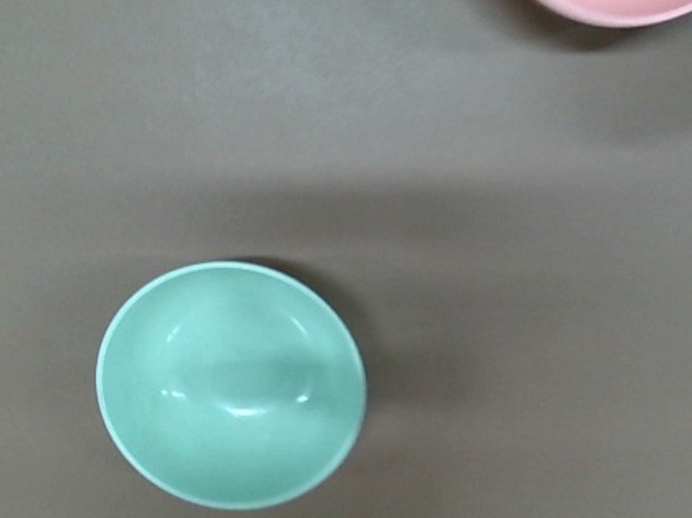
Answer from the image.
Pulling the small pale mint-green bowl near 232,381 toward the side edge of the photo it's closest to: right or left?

left

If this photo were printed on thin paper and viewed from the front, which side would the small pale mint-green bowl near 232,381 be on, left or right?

left

